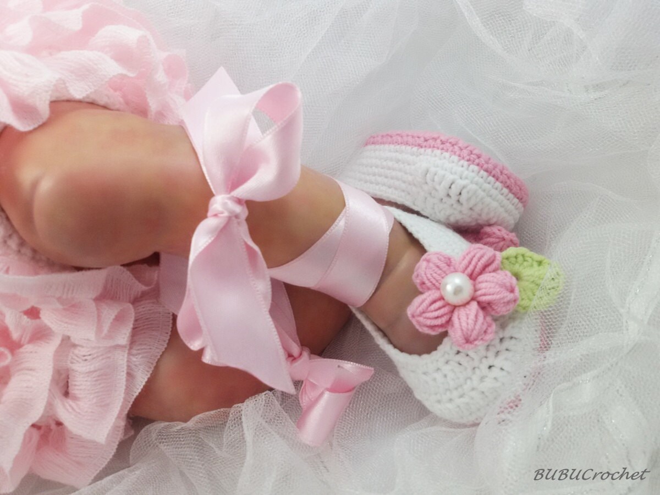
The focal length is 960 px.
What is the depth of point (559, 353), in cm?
40.3
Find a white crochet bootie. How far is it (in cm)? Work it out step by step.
Position in the image: (479, 333)
Edge pixels: (451, 419), (481, 245)
Span in the image = sqrt((481 - 451)**2 + (419 - 245)**2) = 177 px
Actual span ~ 7.8 cm
Depth = focal length * actual span / span in the image = 960 * 7.8 / 177 = 42.3 cm
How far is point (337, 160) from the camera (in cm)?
50.6
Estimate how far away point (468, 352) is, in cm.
42.3
